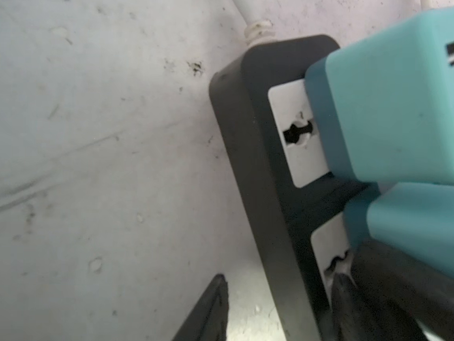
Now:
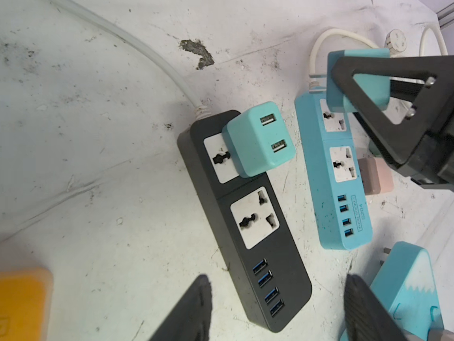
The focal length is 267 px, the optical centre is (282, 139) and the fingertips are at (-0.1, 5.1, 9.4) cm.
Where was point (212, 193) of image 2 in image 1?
[277, 205]
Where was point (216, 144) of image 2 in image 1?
[292, 103]
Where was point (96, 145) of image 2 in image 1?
[38, 99]
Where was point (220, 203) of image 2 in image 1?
[291, 229]
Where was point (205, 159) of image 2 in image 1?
[269, 132]
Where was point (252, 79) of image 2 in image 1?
out of view
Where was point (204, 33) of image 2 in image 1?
out of view
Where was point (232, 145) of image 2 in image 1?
[331, 108]
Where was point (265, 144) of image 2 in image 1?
[452, 119]
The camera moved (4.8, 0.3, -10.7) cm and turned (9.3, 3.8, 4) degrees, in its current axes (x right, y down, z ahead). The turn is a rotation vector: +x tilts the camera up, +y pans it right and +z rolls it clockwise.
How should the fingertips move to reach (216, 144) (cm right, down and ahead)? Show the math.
Match in image 1: (292, 103)
Lens distortion: small
Without the rotation = (292, 103) rotated by (-9.3, -3.8, -4) degrees = (273, 147)
Disparity in x = 273 − 216 = 57 px
Pixels from centre = 273 − 282 = -9 px
Depth = (focal length × move right − pixels from centre × move ahead) ÷ disparity = (267 × 4.8 − (-9) × (-10.7)) ÷ 57 = (1281.6 − 96.3) ÷ 57 = 1185.3 ÷ 57 = 20.8 cm
Right of the camera = (x − centre x) × depth ÷ focal length = (216 − 282) × 20.8 ÷ 267 = -5.1 cm
Down from the camera = (y − centre y) × depth ÷ focal length = (144 − 139) × 20.8 ÷ 267 = 0.4 cm
Offset = (right, down, depth) − fingertips = (-5.1, 0.4, 20.8) − (-0.1, 5.1, 9.4) = (-5.0, -4.7, 11.4) cm
Between the fingers? no
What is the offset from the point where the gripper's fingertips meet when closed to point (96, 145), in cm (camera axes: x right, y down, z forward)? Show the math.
Match in image 1: (38, 99)
Lens distortion: small
Without the rotation = (38, 99) rotated by (-9.3, -3.8, -4) degrees = (4, 160)
Disparity in x = 4 − 96 = -92 px
Pixels from centre = 4 − 282 = -278 px
Depth = (focal length × move right − pixels from centre × move ahead) ÷ disparity = (267 × 4.8 − (-278) × (-10.7)) ÷ (-92) = (1281.6 − 2974.6) ÷ (-92) = -1693 ÷ (-92) = 18.4 cm
Right of the camera = (x − centre x) × depth ÷ focal length = (96 − 282) × 18.4 ÷ 267 = -12.8 cm
Down from the camera = (y − centre y) × depth ÷ focal length = (145 − 139) × 18.4 ÷ 267 = 0.4 cm
Offset = (right, down, depth) − fingertips = (-12.8, 0.4, 18.4) − (-0.1, 5.1, 9.4) = (-12.7, -4.7, 9.0) cm
Between the fingers? no
